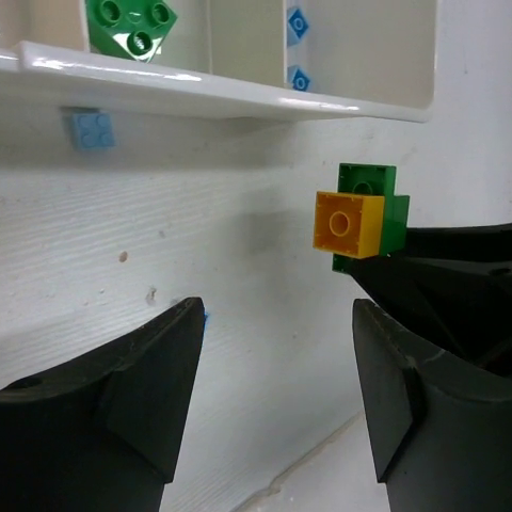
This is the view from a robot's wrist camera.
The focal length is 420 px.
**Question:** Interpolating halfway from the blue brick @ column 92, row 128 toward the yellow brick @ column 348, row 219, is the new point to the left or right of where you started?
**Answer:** right

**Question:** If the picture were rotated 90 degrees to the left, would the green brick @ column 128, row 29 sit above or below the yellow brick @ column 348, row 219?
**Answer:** below

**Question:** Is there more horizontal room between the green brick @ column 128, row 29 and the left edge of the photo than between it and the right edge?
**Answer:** no

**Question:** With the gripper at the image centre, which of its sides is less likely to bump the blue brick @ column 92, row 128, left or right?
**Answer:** right

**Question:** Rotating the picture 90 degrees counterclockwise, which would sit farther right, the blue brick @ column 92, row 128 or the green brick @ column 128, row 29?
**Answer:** the blue brick

